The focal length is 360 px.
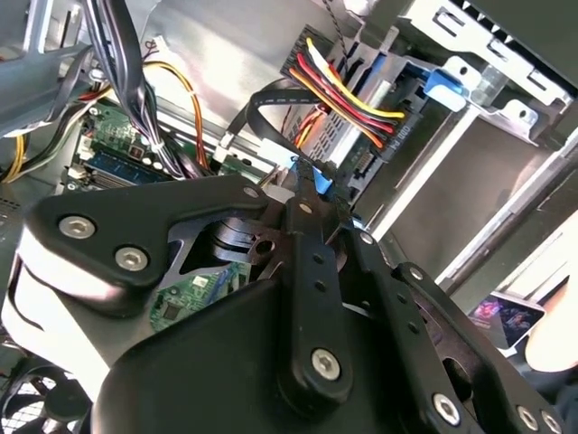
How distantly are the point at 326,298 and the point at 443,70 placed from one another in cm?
11.3

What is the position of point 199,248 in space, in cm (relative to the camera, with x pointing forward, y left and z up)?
(10.7, 2.6, -1.0)

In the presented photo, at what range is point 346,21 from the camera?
0.879ft

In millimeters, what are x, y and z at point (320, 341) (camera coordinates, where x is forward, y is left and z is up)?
(67, -6, -24)

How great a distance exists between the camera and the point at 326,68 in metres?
0.151

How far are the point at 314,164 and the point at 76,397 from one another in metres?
0.303

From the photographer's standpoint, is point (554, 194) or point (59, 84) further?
point (59, 84)

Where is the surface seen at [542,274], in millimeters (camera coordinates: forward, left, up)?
(421, -303, -70)

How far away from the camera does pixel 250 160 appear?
0.317 m

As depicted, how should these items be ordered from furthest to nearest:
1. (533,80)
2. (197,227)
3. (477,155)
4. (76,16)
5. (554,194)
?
1. (76,16)
2. (477,155)
3. (554,194)
4. (533,80)
5. (197,227)

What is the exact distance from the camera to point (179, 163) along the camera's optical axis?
24.5 centimetres

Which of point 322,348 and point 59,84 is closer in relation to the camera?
point 322,348

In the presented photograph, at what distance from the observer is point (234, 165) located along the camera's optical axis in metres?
0.317

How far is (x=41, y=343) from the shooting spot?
75 millimetres

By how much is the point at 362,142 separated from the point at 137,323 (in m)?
0.132

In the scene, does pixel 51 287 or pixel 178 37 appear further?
pixel 178 37

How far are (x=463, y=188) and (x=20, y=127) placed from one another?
253 mm

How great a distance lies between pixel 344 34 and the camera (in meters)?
0.272

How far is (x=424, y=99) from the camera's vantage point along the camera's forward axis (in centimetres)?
15.4

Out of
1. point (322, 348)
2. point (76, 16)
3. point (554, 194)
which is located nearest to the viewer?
point (322, 348)

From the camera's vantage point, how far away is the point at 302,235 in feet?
0.325

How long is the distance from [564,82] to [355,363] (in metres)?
0.140

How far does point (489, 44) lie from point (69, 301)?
0.152 metres
